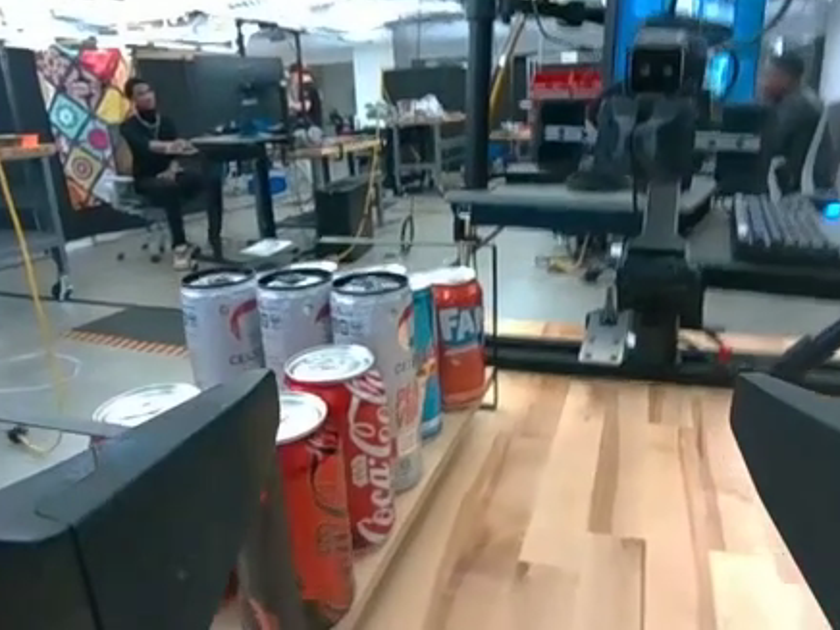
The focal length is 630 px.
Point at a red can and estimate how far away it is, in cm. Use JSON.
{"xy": [332, 370], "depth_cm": 37.2}
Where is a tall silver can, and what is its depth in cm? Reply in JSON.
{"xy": [370, 301], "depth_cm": 41.3}
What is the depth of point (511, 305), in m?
3.586
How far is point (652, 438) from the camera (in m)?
0.606
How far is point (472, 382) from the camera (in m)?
0.577
